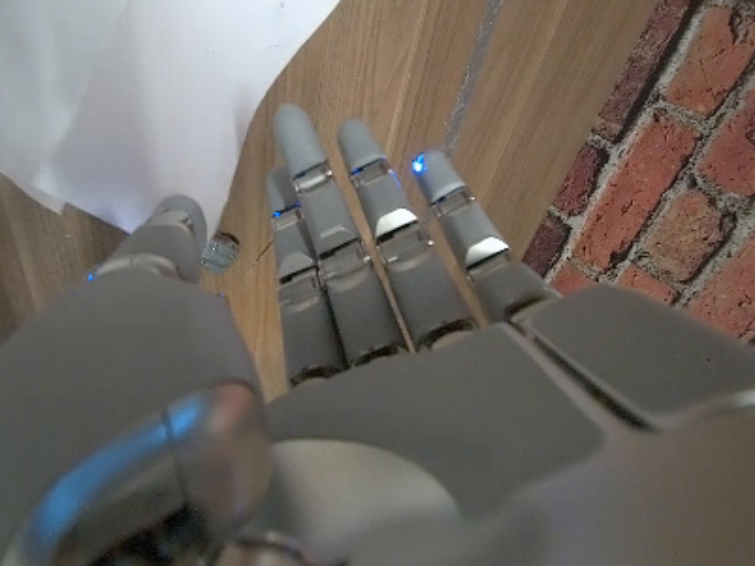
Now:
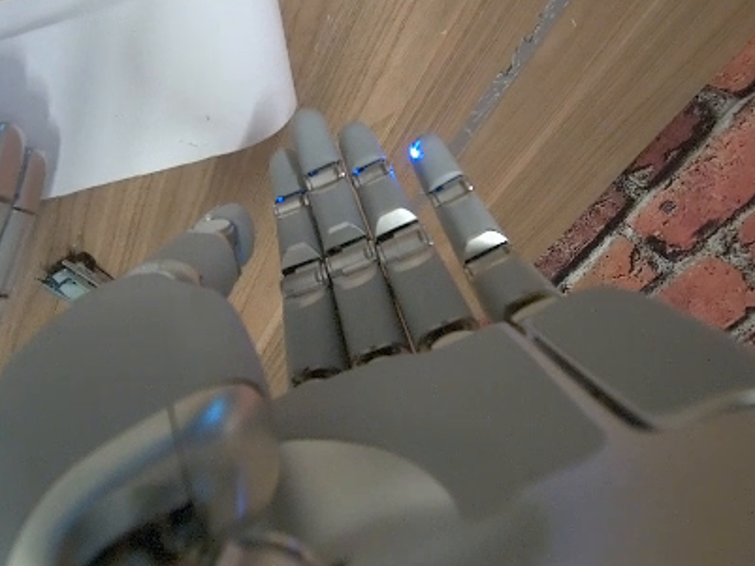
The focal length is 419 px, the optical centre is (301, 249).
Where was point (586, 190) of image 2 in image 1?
out of view
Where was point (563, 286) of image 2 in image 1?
[656, 93]
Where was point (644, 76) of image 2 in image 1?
out of view
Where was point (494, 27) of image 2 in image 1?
out of view
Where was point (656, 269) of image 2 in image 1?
out of view
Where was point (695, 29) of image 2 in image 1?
out of view
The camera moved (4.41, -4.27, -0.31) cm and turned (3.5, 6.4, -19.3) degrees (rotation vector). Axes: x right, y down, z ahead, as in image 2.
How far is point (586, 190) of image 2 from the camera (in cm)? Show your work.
Same point in image 1: out of view, so can't triangulate
Depth: about 47.7 cm
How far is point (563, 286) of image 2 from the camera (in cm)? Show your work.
Same point in image 1: (656, 93)
Lens distortion: small, but non-square pixels can throw off triangulation
Depth: about 52.2 cm
